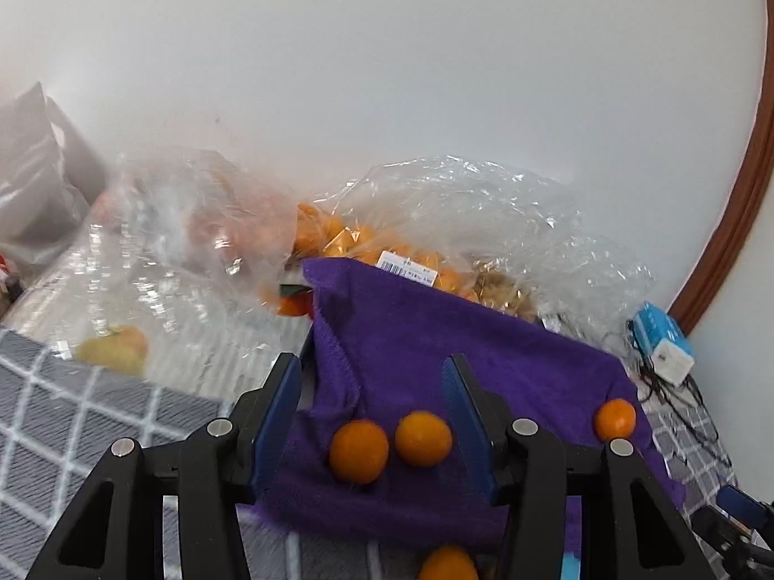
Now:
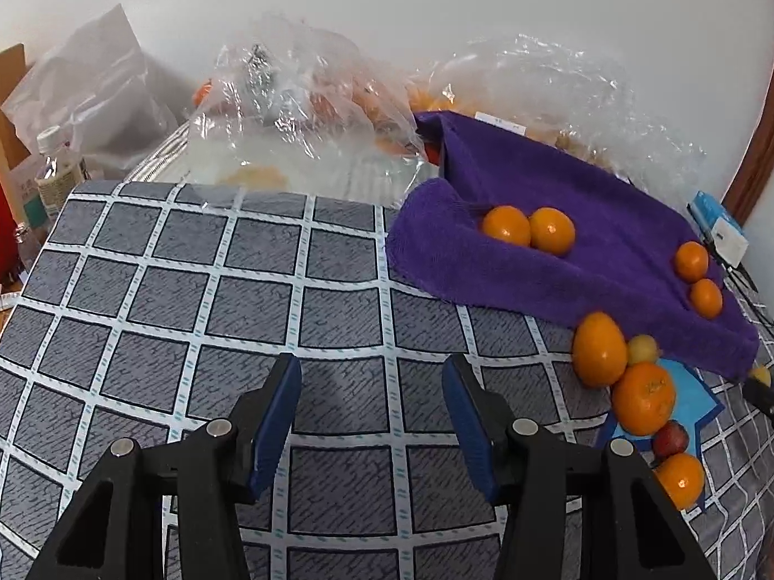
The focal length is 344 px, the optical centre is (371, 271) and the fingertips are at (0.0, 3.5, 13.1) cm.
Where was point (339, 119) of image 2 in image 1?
[222, 264]
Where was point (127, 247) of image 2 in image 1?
[0, 414]
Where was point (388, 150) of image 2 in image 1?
[269, 305]
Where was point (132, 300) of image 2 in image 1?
[7, 472]
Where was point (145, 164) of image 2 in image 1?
[31, 293]
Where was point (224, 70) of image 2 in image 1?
[115, 192]
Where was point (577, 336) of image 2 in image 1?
[422, 569]
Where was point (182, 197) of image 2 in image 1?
[45, 369]
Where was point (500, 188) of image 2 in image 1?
[384, 363]
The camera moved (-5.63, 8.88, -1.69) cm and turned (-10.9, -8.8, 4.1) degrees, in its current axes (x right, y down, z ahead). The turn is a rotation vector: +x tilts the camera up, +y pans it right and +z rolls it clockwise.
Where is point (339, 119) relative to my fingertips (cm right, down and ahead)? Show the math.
In image 1: (222, 264)
Lens distortion: too large to triangulate
Estimated depth ≈ 25.1 cm
Right of the camera ≈ -2.5 cm
Down from the camera ≈ -11.9 cm
Offset = (right, down, depth) - fingertips = (-2.5, -11.9, 25.1) - (0.0, 3.5, 13.1) = (-2.5, -15.4, 12.0) cm
Would the fingertips close on that exact spot? no
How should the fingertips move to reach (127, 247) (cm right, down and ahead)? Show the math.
In image 1: (0, 414)
Lens distortion: too large to triangulate
Estimated depth ≈ 15.6 cm
Right of the camera ≈ -13.6 cm
Down from the camera ≈ -1.3 cm
Offset = (right, down, depth) - fingertips = (-13.6, -1.3, 15.6) - (0.0, 3.5, 13.1) = (-13.6, -4.8, 2.5) cm
Would the fingertips close on that exact spot? no
